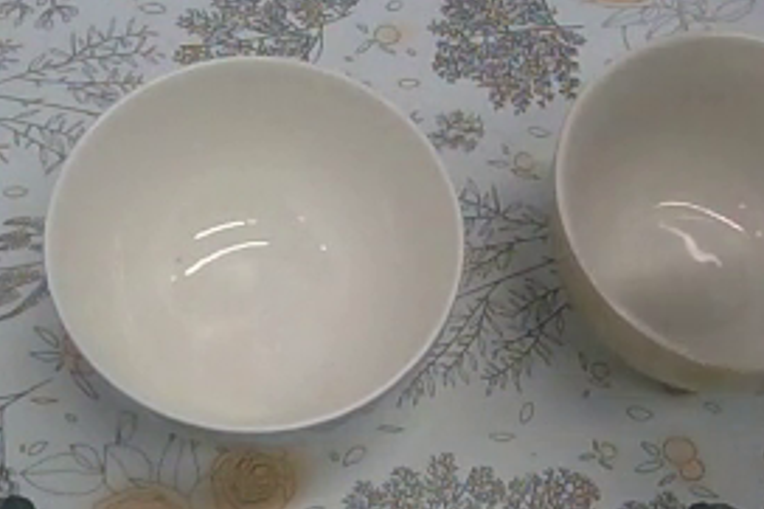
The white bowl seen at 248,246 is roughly 0.12 m across.
